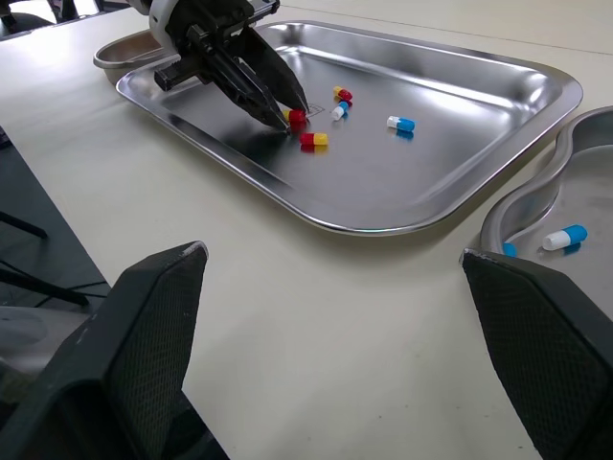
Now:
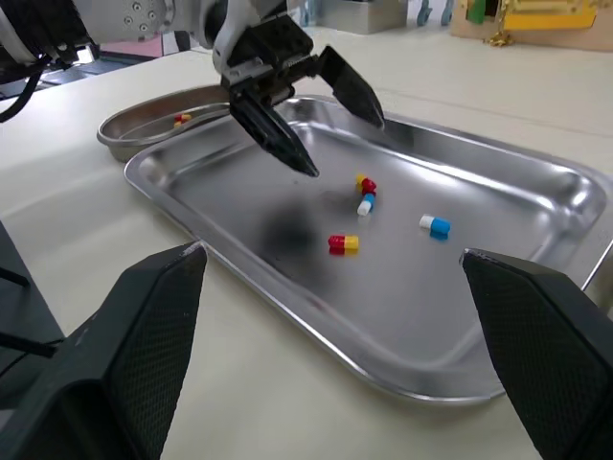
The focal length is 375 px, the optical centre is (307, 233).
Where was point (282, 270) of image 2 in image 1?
[259, 162]
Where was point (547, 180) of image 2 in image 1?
[510, 83]
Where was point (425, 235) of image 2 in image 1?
[392, 133]
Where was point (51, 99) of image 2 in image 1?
[50, 36]
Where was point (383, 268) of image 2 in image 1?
[349, 158]
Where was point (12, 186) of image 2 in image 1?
[18, 109]
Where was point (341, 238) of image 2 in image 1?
[311, 135]
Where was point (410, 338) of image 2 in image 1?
[364, 206]
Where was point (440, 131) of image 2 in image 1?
[416, 44]
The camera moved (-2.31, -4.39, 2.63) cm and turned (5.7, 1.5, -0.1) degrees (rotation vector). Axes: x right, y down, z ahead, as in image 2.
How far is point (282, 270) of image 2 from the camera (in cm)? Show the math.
Match in image 1: (259, 162)
Lens distortion: small
Corrected for the turn = (259, 162) rotated by (-5.7, -1.5, 0.1) degrees = (250, 200)
Shift in y = 200 - 270 = -70 px
Pixels from centre = 200 - 233 = -33 px
Depth = (focal length · move down - pixels from centre · move ahead) / shift = (375 · (-4.39) - (-33) · 2.63) / (-70) = (-1646.25 - (-86.79)) / (-70) = -1559.46 / (-70) = 22.3 cm
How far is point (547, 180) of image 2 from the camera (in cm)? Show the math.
Match in image 1: (510, 83)
Lens distortion: small
Corrected for the turn = (510, 83) rotated by (-5.7, -1.5, 0.1) degrees = (491, 127)
Shift in x = 491 - 547 = -56 px
Pixels from centre = 491 - 307 = 184 px
Depth = (focal length · move right - pixels from centre · move ahead) / shift = (375 · (-2.31) - 184 · 2.63) / (-56) = (-866.25 - 483.92) / (-56) = -1350.17 / (-56) = 24.1 cm
